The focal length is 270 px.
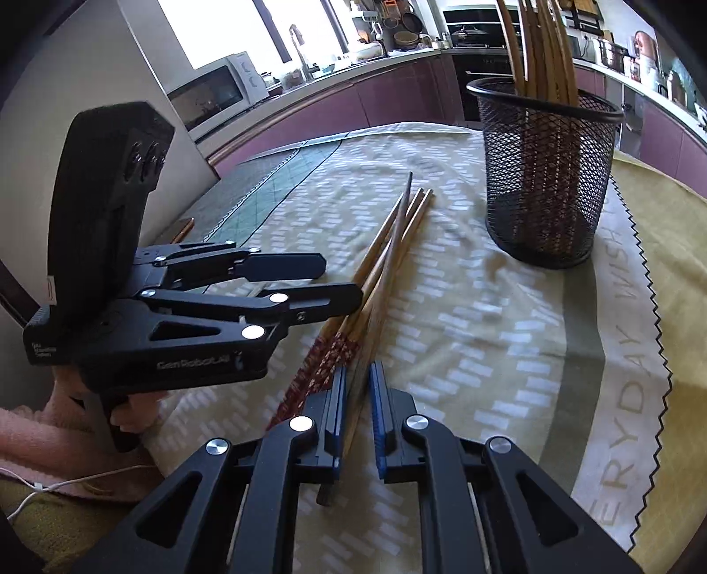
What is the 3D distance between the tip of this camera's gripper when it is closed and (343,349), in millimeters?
18

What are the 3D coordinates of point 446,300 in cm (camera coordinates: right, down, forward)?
(5.0, -0.3, 14.3)

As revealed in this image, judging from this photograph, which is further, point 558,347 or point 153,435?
point 153,435

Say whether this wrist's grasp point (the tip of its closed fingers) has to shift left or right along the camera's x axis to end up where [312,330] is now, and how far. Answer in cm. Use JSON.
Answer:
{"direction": "left", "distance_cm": 2.7}

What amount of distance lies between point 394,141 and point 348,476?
1.114 feet

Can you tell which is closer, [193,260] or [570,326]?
[570,326]

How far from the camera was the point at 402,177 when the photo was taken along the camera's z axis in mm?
236

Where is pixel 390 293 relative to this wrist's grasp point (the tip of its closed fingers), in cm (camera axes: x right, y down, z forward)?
(2.0, -4.4, 2.9)

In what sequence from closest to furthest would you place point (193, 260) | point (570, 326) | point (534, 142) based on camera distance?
point (534, 142) → point (570, 326) → point (193, 260)

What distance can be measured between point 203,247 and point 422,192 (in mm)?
171

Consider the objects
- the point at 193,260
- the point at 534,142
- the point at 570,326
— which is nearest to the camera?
the point at 534,142

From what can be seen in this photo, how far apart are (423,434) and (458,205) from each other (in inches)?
6.75

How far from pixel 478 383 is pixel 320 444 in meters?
0.076

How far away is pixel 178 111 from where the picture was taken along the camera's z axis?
54.4 centimetres

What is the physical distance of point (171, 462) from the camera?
127 mm

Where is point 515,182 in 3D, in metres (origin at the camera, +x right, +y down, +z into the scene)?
(0.083, -0.064, 0.112)

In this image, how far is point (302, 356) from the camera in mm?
151

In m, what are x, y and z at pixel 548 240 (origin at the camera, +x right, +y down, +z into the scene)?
(0.108, -0.037, 0.121)

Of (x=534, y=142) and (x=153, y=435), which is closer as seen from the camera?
(x=534, y=142)

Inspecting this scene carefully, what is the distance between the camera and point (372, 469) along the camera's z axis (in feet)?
0.339

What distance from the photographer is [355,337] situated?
141 mm

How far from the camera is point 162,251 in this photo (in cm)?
13.6

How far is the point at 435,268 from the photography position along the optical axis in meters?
0.158

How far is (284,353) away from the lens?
0.157 metres

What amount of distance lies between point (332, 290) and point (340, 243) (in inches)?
3.09

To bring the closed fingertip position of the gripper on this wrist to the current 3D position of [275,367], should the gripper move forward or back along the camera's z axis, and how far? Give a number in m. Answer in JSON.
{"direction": "forward", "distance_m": 0.023}

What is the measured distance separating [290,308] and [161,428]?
14.8 cm
